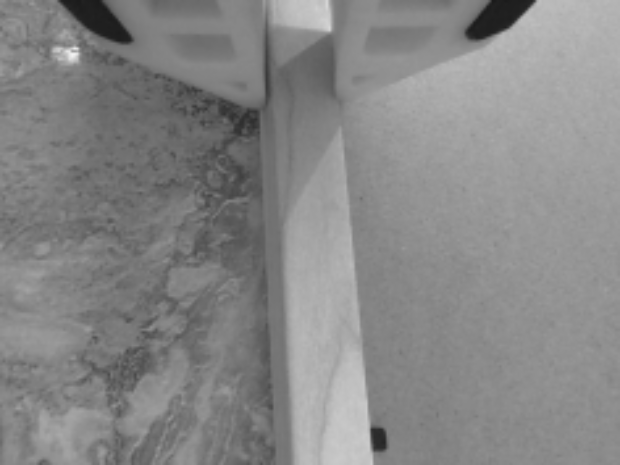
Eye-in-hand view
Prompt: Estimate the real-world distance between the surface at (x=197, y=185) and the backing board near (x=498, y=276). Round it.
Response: 0.08 m

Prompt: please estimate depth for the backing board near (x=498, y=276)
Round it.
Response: 0.11 m

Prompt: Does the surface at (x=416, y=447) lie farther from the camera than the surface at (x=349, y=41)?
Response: yes

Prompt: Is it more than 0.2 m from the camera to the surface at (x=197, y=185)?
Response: no

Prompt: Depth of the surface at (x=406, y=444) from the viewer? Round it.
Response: 0.09 m

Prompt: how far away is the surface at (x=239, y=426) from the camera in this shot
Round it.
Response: 0.08 m

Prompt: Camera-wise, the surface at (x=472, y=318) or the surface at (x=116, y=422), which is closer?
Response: the surface at (x=116, y=422)

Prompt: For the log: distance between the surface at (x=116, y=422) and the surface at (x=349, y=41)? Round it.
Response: 0.08 m

